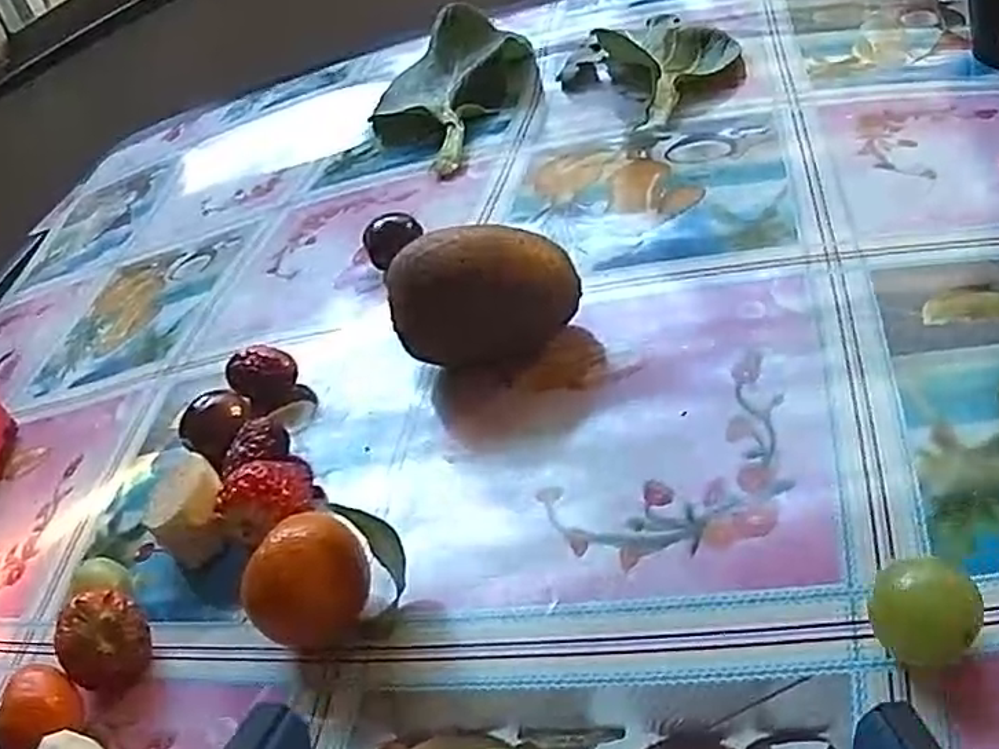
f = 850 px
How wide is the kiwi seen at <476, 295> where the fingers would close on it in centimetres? 6.1 centimeters.
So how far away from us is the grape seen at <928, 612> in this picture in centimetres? 16.3 centimeters.
